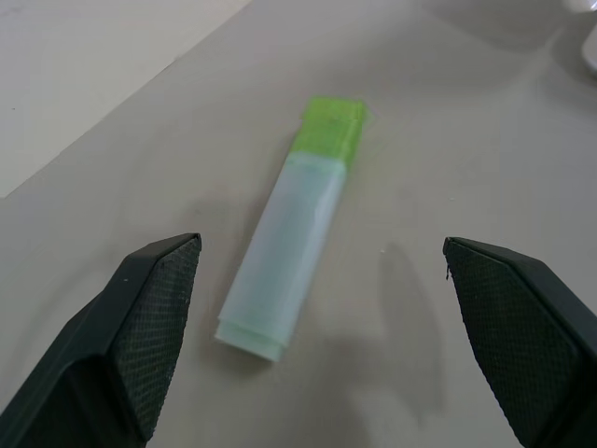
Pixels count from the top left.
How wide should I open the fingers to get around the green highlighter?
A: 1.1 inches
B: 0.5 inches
A
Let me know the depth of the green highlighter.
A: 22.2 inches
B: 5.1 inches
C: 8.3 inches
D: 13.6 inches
B
